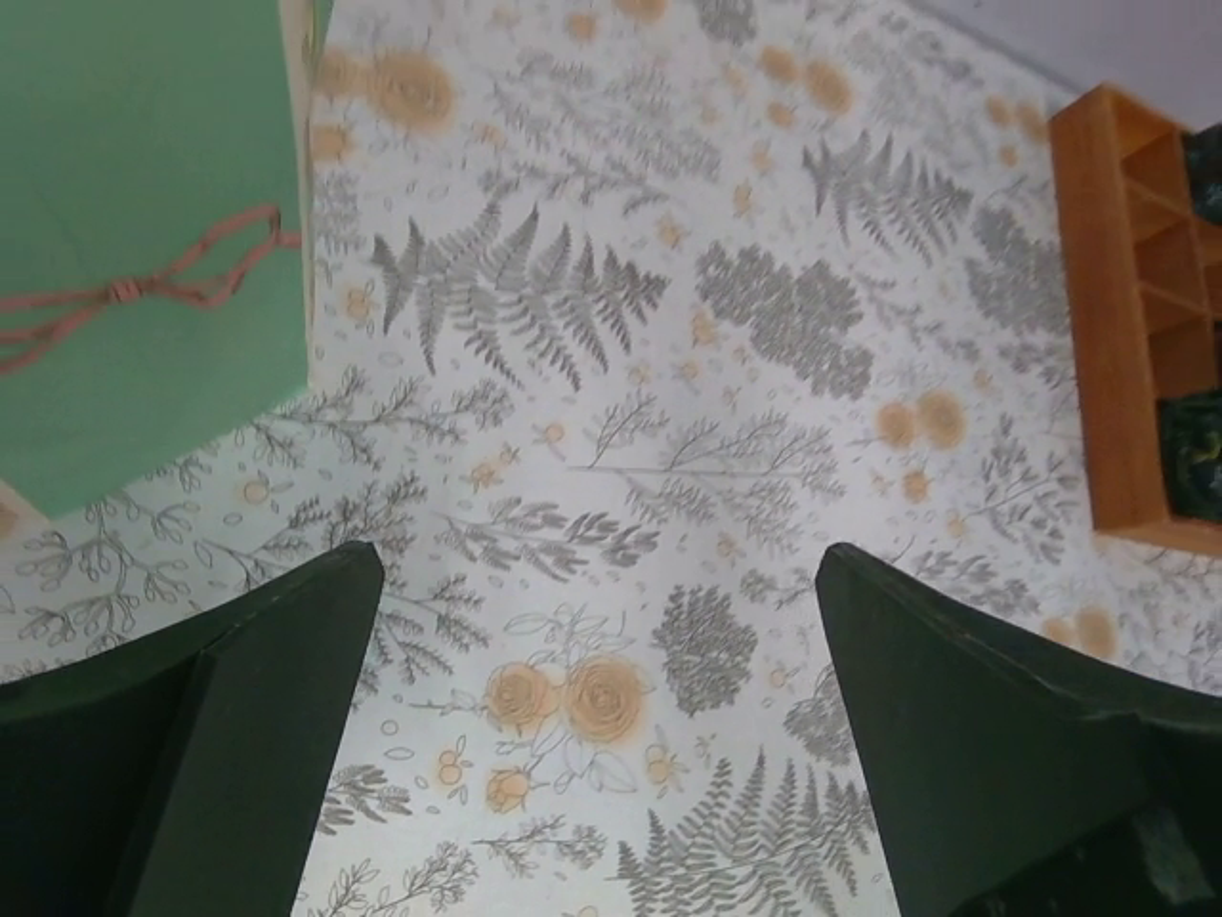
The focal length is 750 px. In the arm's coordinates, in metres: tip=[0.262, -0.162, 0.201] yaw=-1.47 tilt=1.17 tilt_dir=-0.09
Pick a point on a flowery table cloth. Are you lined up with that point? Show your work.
Flowery table cloth: pixel (694, 300)
Where the gripper would land, going straight down: (415, 614)
Gap right in the image ≈ 0.140 m
Gap up in the image ≈ 0.177 m
Image right, in the arm's axes = (cos(yaw), sin(yaw)) = (cos(-1.47), sin(-1.47)) = (0.101, -0.995)
Image up, in the arm's axes = (-sin(yaw), cos(yaw)) = (0.995, 0.101)
Move = gap right × image right + gap up × image up = 0.140 × (0.101, -0.995) + 0.177 × (0.995, 0.101) = (0.190, -0.121) m
New position = tip + move = (0.262, -0.162) + (0.190, -0.121) = (0.452, -0.283) m
Length of the move = √(0.190² + (-0.121)²) = 0.225 m
Lined up (within 0.02 m)? 0.225 ≥ 0.02, so no
